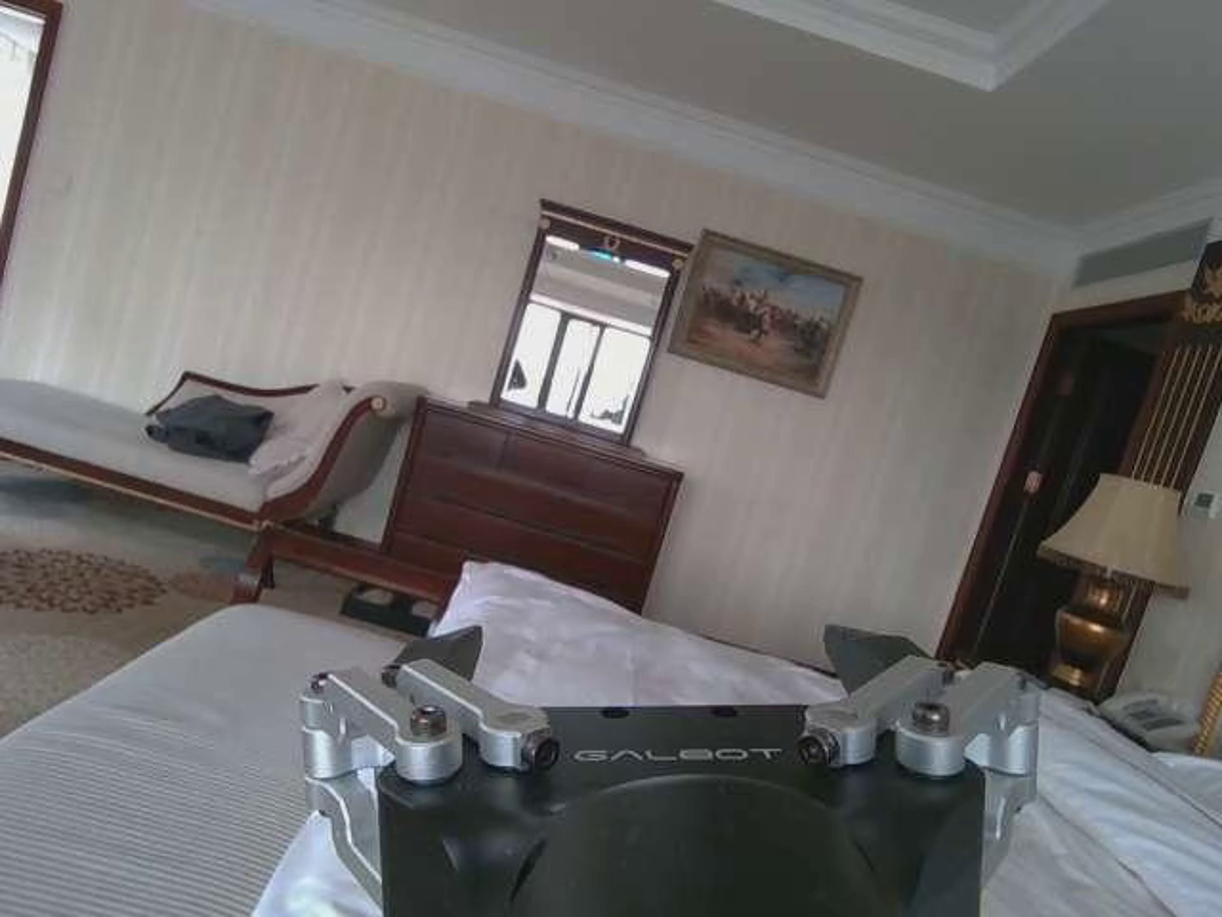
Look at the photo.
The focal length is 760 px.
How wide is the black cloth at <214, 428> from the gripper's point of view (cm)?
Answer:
25.8 cm
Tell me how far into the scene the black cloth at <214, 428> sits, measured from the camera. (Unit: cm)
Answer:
299.8 cm
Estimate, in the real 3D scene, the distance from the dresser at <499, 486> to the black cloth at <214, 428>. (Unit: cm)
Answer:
115.2 cm
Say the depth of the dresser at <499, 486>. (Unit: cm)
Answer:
317.3 cm
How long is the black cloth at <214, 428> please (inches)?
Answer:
16.5 in
